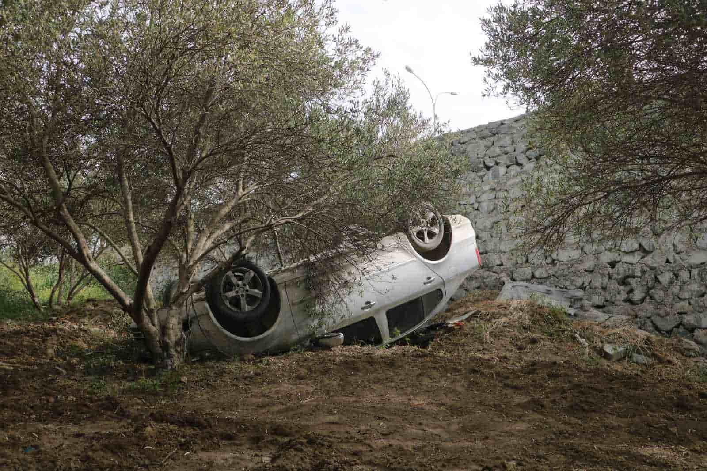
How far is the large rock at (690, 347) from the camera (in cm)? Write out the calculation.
Opposite edges: (677, 340), (700, 354)
Actual size ~ 46.0 cm
Size in the image = sqrt((700 - 677)**2 + (354 - 340)**2) = 27 px
Focal length ~ 560 px
Distance = focal length * actual size / size in the image = 560 * 46.0 / 27 = 954.1 cm
